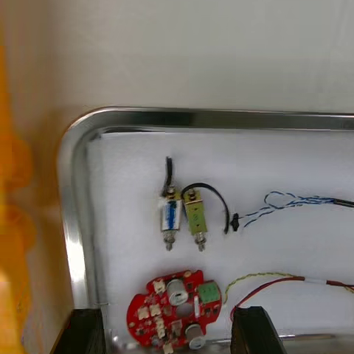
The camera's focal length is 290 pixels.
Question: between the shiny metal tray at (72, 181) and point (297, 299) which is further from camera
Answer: Point (297, 299).

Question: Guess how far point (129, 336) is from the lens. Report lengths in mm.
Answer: 282 mm.

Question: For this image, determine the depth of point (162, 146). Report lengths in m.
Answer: 0.213 m.

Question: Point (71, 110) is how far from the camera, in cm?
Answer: 19.7 cm.

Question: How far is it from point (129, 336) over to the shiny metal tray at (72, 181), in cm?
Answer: 18.2 cm.

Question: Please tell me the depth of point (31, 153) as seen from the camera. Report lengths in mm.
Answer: 205 mm.

